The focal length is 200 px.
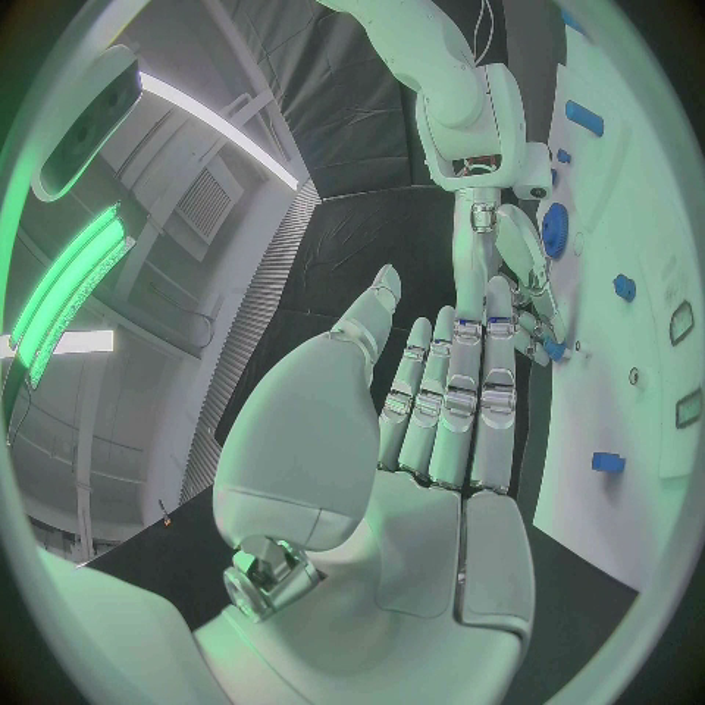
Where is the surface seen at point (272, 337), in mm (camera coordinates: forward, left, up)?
(1095, 486, 86)

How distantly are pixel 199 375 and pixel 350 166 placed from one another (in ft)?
5.53

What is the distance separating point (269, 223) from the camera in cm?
167.4

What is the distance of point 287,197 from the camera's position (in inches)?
68.57

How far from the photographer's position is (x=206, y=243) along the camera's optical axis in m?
1.39

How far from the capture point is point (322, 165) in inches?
42.82

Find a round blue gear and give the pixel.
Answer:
(552, 229)

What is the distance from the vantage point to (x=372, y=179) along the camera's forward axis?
108.1cm

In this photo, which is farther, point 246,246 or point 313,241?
point 246,246

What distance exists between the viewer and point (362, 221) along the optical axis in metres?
1.07

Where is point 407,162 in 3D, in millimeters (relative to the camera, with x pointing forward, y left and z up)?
(932, -295, 896)

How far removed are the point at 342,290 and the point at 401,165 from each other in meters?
0.71

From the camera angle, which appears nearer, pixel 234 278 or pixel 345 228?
pixel 345 228

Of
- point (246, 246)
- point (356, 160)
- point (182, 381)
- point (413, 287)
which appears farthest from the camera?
point (246, 246)

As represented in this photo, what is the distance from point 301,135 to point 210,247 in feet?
3.80

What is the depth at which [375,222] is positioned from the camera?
1.02 metres

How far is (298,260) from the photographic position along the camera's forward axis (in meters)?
1.21

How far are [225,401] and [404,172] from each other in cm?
162.7
